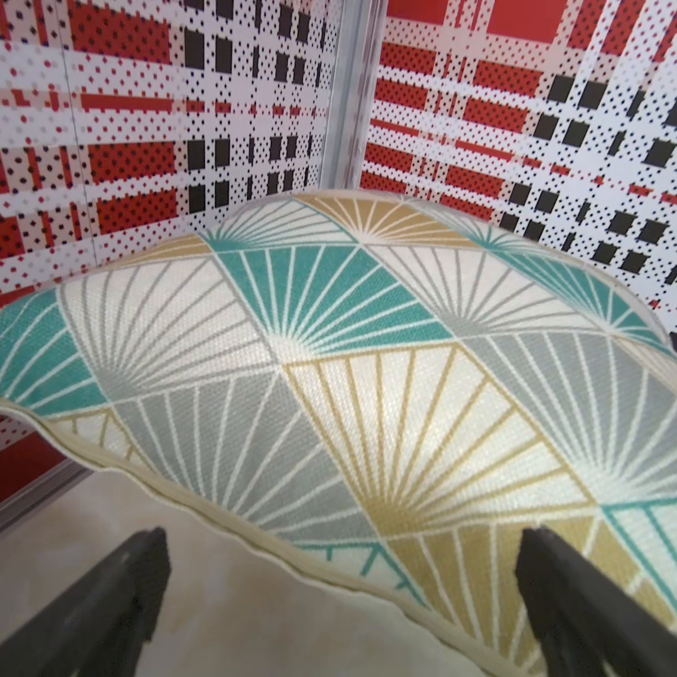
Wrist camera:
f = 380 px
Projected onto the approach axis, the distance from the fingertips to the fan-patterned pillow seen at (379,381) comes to 67 millimeters.
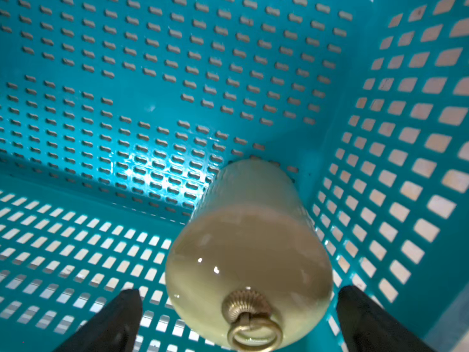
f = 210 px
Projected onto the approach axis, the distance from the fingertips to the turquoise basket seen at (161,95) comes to 112 millimeters.
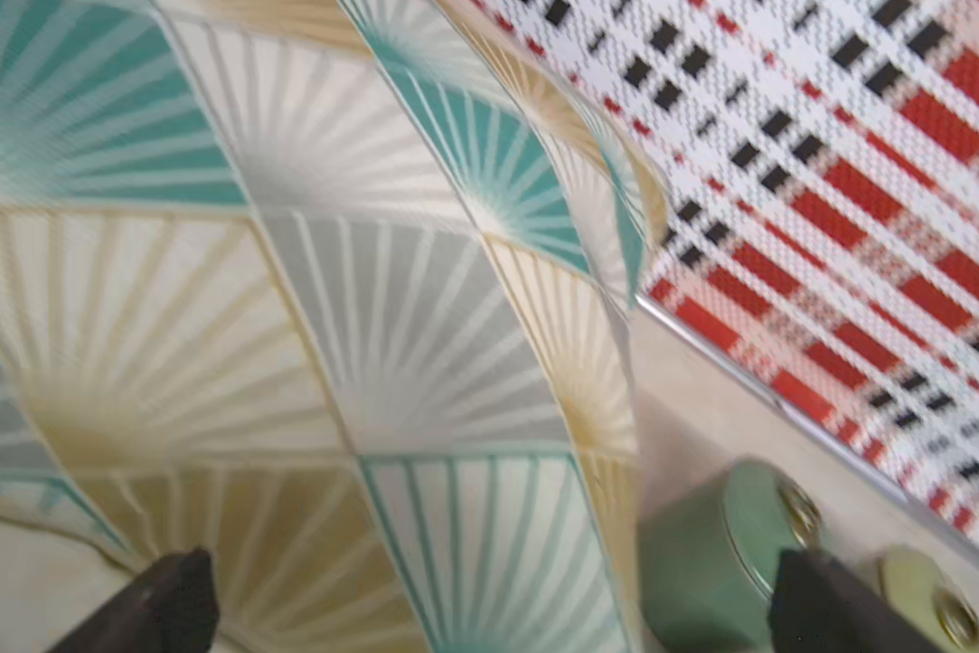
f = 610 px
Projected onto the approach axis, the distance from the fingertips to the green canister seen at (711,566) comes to 145 millimeters.
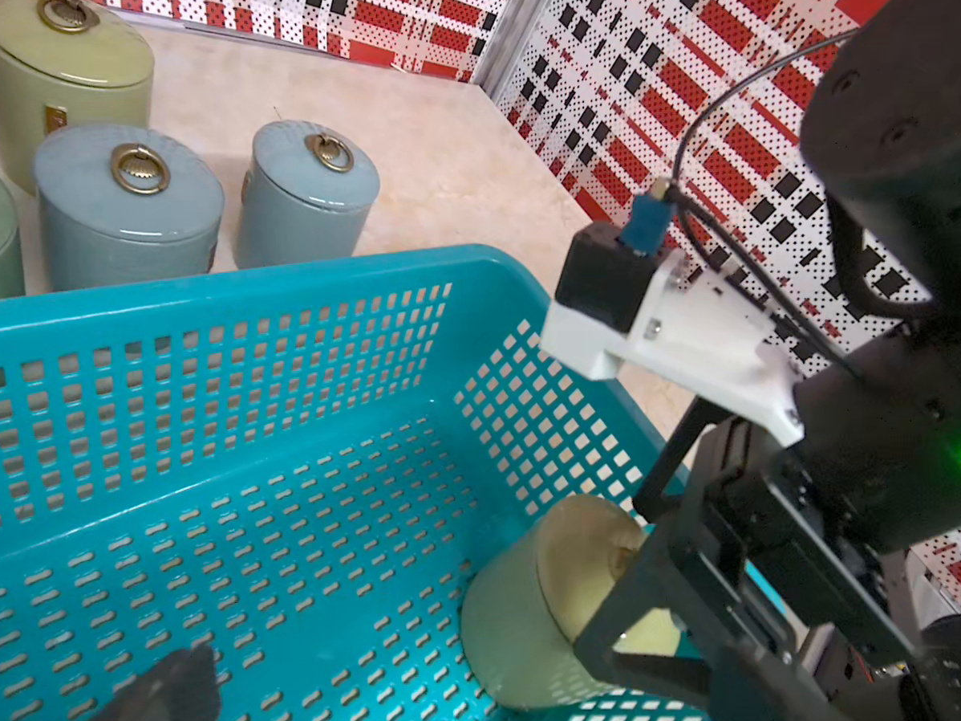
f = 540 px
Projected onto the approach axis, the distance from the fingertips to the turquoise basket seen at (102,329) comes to 118 millimeters.
